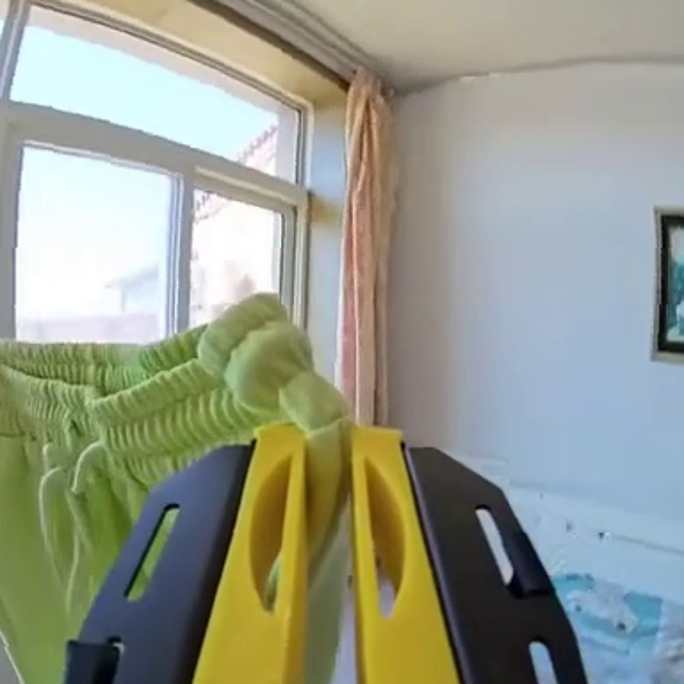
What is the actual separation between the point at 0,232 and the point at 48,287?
0.274 m

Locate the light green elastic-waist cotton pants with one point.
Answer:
[89,476]

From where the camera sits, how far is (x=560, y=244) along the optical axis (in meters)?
2.243

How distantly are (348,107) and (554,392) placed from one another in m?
1.764

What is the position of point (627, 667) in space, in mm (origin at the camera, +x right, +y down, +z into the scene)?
(1070, 1094, 1344)

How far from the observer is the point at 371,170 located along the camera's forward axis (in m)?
2.529

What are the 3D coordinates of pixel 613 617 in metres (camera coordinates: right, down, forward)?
(1.113, 1.021, 1.584)

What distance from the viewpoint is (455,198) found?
2572 millimetres

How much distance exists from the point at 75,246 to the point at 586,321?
2.143 meters

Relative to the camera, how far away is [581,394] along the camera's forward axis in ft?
6.900

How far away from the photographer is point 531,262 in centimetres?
231.1

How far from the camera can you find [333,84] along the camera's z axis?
253.4 cm

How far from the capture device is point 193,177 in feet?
7.042

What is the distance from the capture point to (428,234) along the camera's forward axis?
2.636m

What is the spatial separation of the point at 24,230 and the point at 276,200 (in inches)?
51.04
